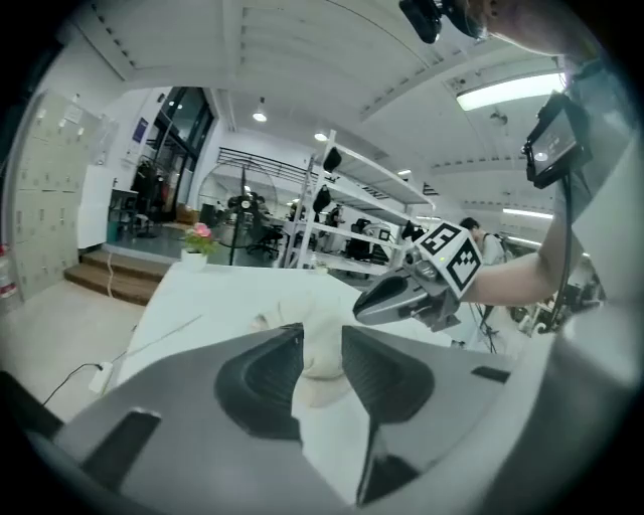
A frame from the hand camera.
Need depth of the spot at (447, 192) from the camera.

121.7 inches

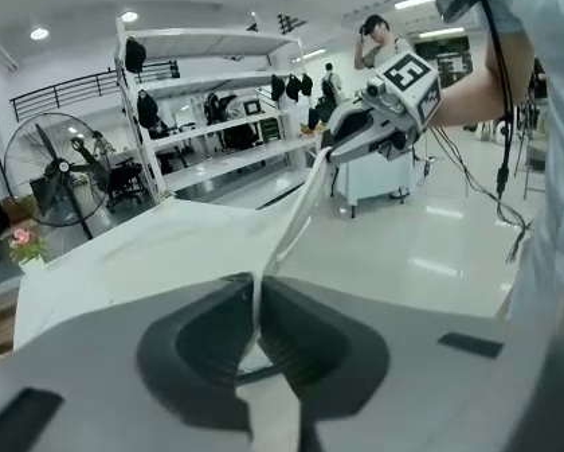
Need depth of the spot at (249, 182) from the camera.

105.4 inches

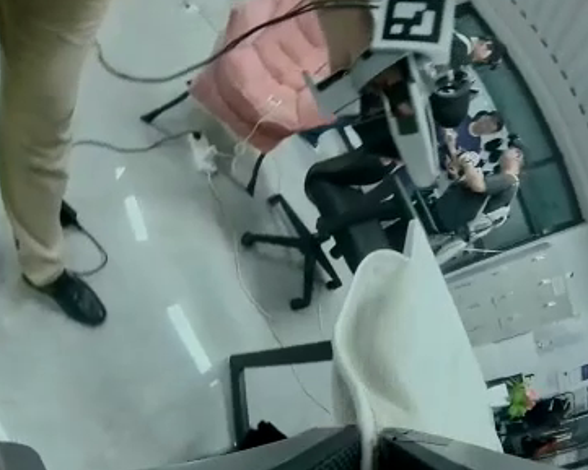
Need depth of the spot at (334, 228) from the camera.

38.4 inches

